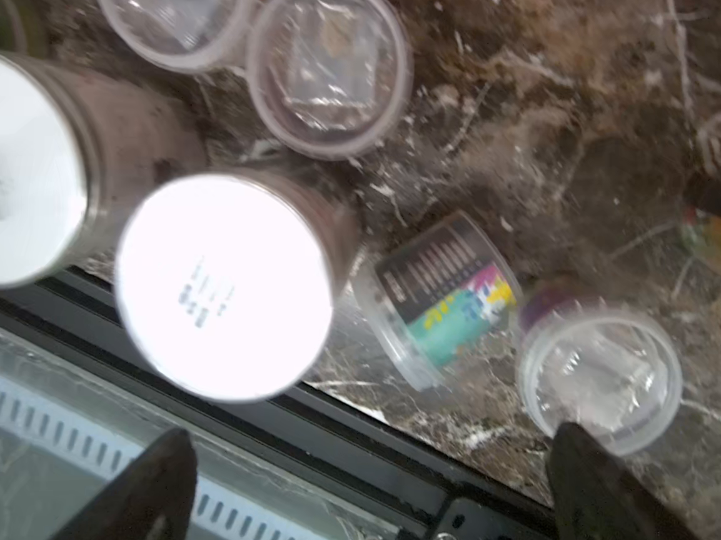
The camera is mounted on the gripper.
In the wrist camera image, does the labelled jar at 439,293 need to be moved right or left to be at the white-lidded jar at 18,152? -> left
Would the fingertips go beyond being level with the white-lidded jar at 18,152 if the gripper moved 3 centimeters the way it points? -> no
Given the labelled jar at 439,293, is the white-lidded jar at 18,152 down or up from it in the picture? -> up
